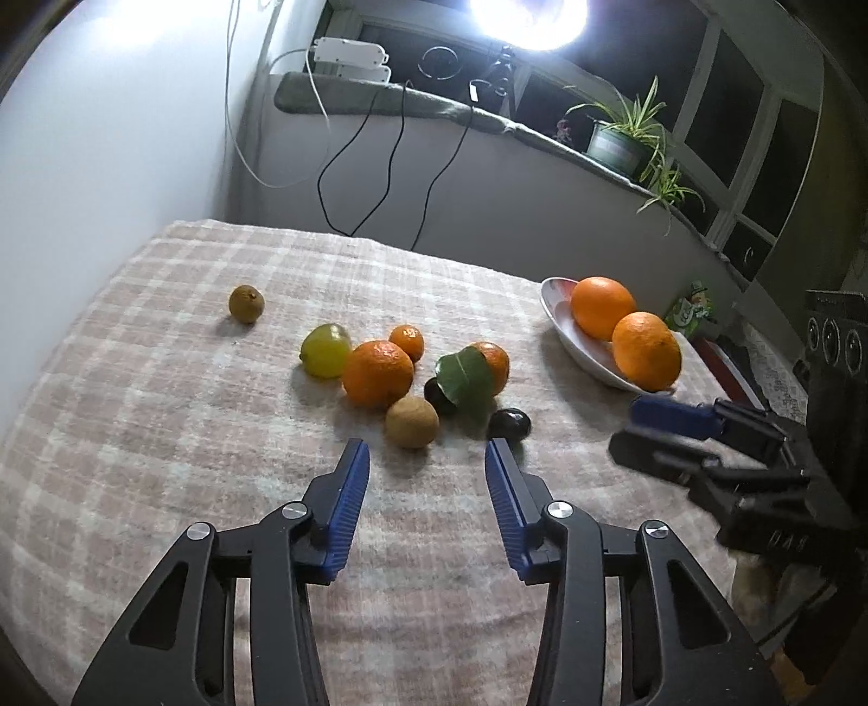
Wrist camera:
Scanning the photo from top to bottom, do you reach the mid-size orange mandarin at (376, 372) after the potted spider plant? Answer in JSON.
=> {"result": "yes"}
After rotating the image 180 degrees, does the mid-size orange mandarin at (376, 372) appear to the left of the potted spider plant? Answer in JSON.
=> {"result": "no"}
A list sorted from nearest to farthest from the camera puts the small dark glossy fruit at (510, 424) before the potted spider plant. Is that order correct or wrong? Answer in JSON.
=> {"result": "correct"}
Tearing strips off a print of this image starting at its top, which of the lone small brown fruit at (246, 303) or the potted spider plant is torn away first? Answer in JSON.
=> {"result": "the potted spider plant"}
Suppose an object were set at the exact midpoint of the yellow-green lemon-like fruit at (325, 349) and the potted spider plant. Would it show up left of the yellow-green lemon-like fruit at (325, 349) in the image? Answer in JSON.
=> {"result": "no"}
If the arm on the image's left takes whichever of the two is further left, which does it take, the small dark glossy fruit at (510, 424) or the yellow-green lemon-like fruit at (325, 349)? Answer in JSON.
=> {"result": "the yellow-green lemon-like fruit"}
